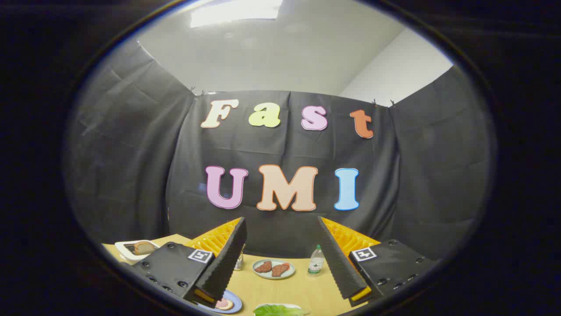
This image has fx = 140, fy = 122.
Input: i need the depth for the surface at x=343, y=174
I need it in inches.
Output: ~33.9 in
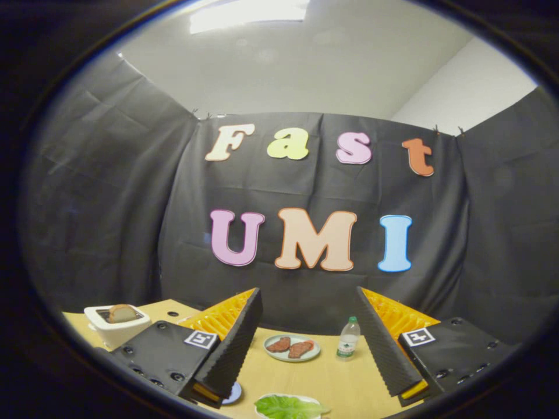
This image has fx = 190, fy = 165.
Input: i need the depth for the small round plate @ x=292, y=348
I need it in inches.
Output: ~20.5 in
